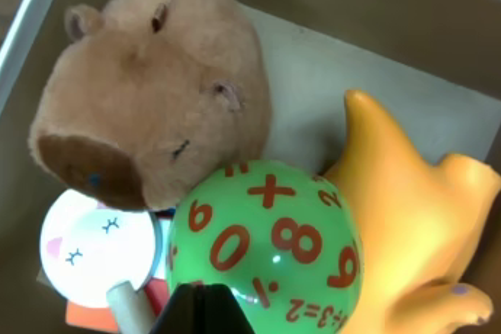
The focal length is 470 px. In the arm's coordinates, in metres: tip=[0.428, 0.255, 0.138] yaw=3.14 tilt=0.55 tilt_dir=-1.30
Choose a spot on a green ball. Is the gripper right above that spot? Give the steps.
Green ball: at (265, 238)
Going straight down, the gripper lands at: (216, 279)
Error right in the picture ≈ 0.014 m
Error up in the picture ≈ 0.012 m
Picture right, in the arm's axes = (cos(yaw), sin(yaw)) = (cos(3.14), sin(3.14)) = (-1.000, 0.002)
Picture up, in the arm's axes = (-sin(yaw), cos(yaw)) = (-0.002, -1.000)
Move = error right · picture right + error up · picture up = 0.014 · (-1.000, 0.002) + 0.012 · (-0.002, -1.000) = (-0.014, -0.012) m
Target = tip + move = (0.428, 0.255) + (-0.014, -0.012) = (0.414, 0.243) m
Length of the move = √((-0.014)² + (-0.012)²) = 0.018 m
Lined up (within 0.02 m)? 0.018 < 0.02, so yes
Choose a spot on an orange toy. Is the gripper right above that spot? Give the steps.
Orange toy: at (420, 205)
Going straight down, the gripper lands at: (216, 279)
Error right in the picture ≈ 0.068 m
Error up in the picture ≈ 0.019 m
Picture right, in the arm's axes = (cos(yaw), sin(yaw)) = (cos(3.14), sin(3.14)) = (-1.000, 0.002)
Picture up, in the arm's axes = (-sin(yaw), cos(yaw)) = (-0.002, -1.000)
Move = error right · picture right + error up · picture up = 0.068 · (-1.000, 0.002) + 0.019 · (-0.002, -1.000) = (-0.068, -0.019) m
Target = tip + move = (0.428, 0.255) + (-0.068, -0.019) = (0.360, 0.236) m
Length of the move = √((-0.068)² + (-0.019)²) = 0.071 m
Lined up (within 0.02 m)? 0.071 ≥ 0.02, so no
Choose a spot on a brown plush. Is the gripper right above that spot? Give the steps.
Brown plush: at (151, 115)
Going straight down, the gripper lands at: (216, 279)
Error right in the picture ≈ -0.020 m
Error up in the picture ≈ 0.047 m
Picture right, in the arm's axes = (cos(yaw), sin(yaw)) = (cos(3.14), sin(3.14)) = (-1.000, 0.002)
Picture up, in the arm's axes = (-sin(yaw), cos(yaw)) = (-0.002, -1.000)
Move = error right · picture right + error up · picture up = -0.020 · (-1.000, 0.002) + 0.047 · (-0.002, -1.000) = (0.020, -0.047) m
Target = tip + move = (0.428, 0.255) + (0.020, -0.047) = (0.448, 0.208) m
Length of the move = √(0.020² + (-0.047)²) = 0.051 m
Lined up (within 0.02 m)? 0.051 ≥ 0.02, so no
